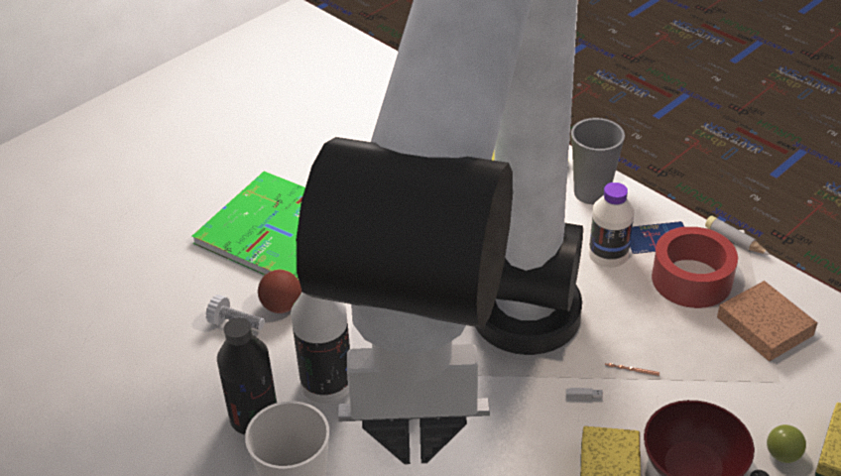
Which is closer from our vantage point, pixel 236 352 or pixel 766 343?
pixel 236 352

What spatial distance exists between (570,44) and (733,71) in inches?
94.72

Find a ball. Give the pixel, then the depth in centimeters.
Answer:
(279, 291), 145.0 centimeters

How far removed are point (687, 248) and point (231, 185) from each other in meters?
0.659

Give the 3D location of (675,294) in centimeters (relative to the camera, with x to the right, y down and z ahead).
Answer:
(32.9, 7.2, 147.4)

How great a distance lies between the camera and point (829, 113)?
321.1cm

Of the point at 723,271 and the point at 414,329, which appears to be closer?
the point at 414,329

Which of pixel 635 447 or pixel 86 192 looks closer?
pixel 635 447

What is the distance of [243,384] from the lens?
128.1 centimetres

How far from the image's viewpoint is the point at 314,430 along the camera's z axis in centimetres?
125.7

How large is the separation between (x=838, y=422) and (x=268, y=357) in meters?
0.652

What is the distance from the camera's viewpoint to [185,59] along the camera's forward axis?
1.934 meters

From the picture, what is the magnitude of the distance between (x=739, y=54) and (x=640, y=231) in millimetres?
2038

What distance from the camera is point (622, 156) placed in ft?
10.140

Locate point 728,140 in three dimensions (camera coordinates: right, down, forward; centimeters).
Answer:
(84.2, -26.7, 313.2)

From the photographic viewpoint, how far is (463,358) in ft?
2.654

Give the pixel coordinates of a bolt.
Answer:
[224,312]

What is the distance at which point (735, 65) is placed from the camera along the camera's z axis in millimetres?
3394

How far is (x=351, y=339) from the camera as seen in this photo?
1452 millimetres
